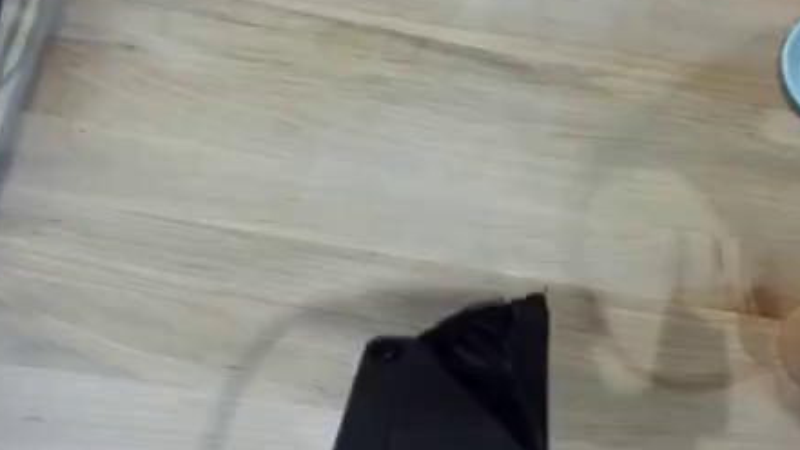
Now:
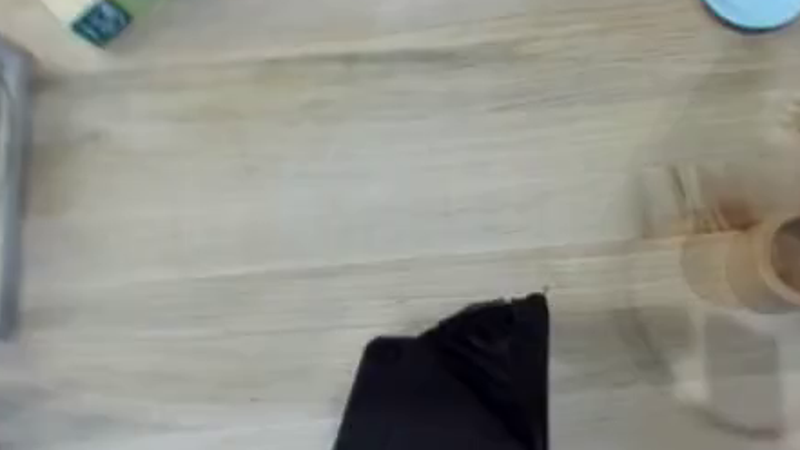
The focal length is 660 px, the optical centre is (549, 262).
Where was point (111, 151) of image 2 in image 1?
[144, 67]
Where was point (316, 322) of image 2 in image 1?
[318, 302]
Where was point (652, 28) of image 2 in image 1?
[727, 95]
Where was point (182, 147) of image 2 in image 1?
[221, 84]
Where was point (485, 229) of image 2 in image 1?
[516, 251]
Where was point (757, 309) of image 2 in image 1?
[766, 400]
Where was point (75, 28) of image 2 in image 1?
out of view
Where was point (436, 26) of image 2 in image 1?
[516, 33]
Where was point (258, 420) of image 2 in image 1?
[230, 390]
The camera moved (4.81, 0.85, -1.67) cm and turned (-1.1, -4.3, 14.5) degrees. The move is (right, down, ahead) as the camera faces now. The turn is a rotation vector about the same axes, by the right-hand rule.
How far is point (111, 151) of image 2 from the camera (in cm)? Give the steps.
In image 1: (144, 67)
Lens distortion: small
Corrected for the turn = (144, 67) rotated by (1.1, 4.3, -14.5) degrees = (172, 160)
Parallax in x = 172 − 111 = 61 px
Pixels from centre = 172 − 549 = -377 px
Depth = (focal length × move right − pixels from centre × move ahead) / parallax = (660 × 4.81 − (-377) × (-1.67)) / 61 = (3174.6 − 629.59) / 61 = 2545.01 / 61 = 41.7 cm
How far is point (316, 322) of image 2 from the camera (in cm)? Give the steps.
In image 1: (318, 302)
Lens distortion: small
Corrected for the turn = (318, 302) rotated by (1.1, 4.3, -14.5) degrees = (387, 338)
Parallax in x = 387 − 316 = 71 px
Pixels from centre = 387 − 549 = -162 px
Depth = (focal length × move right − pixels from centre × move ahead) / parallax = (660 × 4.81 − (-162) × (-1.67)) / 71 = (3174.6 − 270.54) / 71 = 2904.06 / 71 = 40.9 cm
